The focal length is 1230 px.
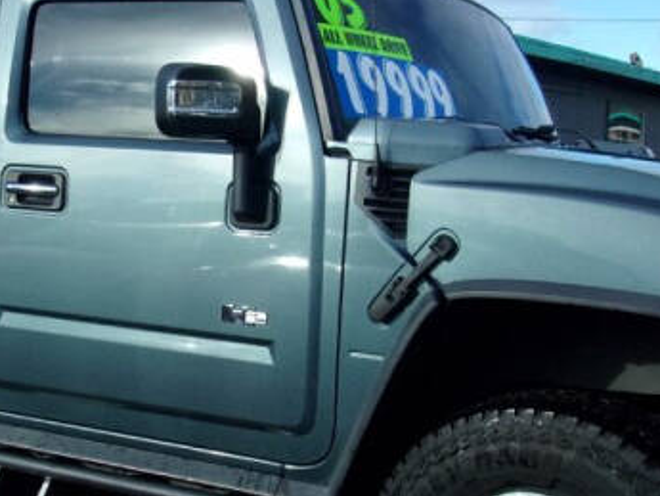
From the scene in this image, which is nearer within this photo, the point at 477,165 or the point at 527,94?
the point at 477,165

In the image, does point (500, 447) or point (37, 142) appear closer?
point (500, 447)

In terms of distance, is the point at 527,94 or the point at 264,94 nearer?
the point at 264,94

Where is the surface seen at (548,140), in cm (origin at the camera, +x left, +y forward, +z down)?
(-72, 413, -35)

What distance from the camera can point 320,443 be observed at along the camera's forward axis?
3401 millimetres

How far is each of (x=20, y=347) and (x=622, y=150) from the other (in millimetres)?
2138

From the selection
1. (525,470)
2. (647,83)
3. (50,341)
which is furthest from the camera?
(647,83)

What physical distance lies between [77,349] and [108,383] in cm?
15

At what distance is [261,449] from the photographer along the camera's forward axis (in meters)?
3.51

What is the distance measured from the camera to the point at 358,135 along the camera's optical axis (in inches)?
129

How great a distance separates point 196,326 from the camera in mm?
3502

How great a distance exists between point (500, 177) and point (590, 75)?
2044 centimetres

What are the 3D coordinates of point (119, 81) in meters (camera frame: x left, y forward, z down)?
(0.64, 3.72, -0.50)

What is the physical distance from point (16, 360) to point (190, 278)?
0.74 metres

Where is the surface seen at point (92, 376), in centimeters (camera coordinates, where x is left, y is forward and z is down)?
(72, 370, 39)

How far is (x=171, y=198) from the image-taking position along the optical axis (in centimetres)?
352

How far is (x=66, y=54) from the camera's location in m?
3.82

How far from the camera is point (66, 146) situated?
3.71m

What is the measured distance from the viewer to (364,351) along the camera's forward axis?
3.28 m

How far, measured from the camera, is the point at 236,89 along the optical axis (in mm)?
3222

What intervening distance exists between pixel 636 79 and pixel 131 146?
21973mm

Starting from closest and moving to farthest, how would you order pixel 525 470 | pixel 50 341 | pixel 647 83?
pixel 525 470, pixel 50 341, pixel 647 83

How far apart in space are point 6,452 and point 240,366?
1006mm
